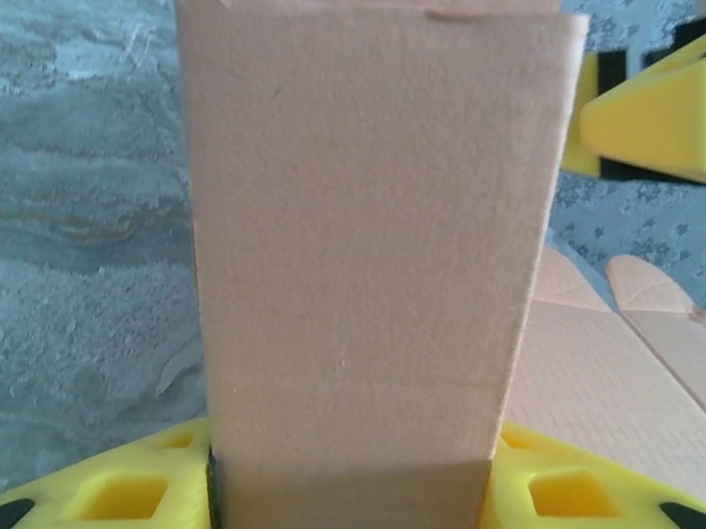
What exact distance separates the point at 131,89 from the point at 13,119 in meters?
0.079

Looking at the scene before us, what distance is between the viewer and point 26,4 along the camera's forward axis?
28.3cm

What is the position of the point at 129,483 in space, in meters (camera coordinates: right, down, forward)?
(-0.030, 0.029, 0.068)

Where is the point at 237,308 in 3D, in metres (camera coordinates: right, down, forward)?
(-0.014, 0.005, 0.061)

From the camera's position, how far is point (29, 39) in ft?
0.873

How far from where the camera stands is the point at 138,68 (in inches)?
12.12

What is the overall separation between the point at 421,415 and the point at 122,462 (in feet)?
0.139

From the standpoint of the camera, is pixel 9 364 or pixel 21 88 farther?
pixel 21 88

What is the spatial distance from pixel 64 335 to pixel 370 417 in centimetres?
15.4

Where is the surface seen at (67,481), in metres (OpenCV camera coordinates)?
(-0.037, 0.028, 0.066)

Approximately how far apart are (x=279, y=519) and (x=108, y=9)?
0.361 m

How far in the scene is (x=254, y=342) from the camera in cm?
6.3

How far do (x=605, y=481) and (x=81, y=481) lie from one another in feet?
0.223

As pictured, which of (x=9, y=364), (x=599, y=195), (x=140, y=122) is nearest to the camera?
(x=9, y=364)

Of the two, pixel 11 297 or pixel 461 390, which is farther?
pixel 11 297

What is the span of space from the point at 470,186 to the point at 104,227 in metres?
0.203

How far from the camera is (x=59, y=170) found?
224 mm

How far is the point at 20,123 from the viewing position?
0.745 feet

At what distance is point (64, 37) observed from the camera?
0.285 metres

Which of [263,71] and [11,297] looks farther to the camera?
[11,297]

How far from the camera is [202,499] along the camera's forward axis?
0.063 m

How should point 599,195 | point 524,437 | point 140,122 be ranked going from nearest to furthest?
point 524,437 → point 140,122 → point 599,195

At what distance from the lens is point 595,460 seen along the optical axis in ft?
0.240
